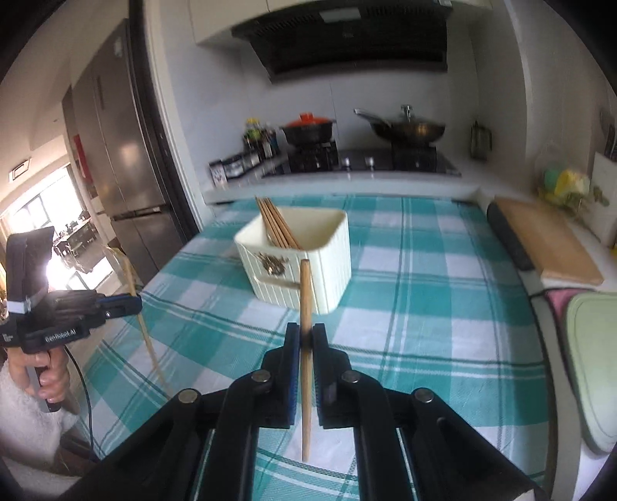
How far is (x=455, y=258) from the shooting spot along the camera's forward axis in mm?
419

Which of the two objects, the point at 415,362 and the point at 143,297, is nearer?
the point at 415,362

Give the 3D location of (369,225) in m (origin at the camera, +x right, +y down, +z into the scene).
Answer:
(0.162, -0.103, 0.574)

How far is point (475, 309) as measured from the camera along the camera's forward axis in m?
0.314

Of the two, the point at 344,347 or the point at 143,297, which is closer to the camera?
the point at 344,347

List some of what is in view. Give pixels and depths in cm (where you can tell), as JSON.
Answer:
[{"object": "steel fridge", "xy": [116, 154], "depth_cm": 84.0}, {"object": "red-lidded pot", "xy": [308, 126], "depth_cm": 83.6}, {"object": "wooden board", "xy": [547, 242]}, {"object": "pale green board", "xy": [594, 366]}, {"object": "cream ribbed utensil holder", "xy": [331, 262], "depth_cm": 33.3}, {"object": "wok", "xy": [408, 129], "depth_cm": 67.7}]

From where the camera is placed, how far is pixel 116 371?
0.320m

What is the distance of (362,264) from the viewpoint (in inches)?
18.05

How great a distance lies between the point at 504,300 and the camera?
1.002ft

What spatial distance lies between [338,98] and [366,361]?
1.211 meters

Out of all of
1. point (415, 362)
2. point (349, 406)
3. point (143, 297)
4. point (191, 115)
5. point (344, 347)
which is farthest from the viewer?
point (191, 115)

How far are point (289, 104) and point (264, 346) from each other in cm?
124.3

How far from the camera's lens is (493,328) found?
276mm

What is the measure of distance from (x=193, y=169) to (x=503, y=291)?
3.475 feet

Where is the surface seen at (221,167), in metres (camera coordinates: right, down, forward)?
(-0.346, -0.418, 0.894)

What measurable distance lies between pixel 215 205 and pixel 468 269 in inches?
36.83

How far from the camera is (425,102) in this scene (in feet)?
2.788

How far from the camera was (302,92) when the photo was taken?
1.012m
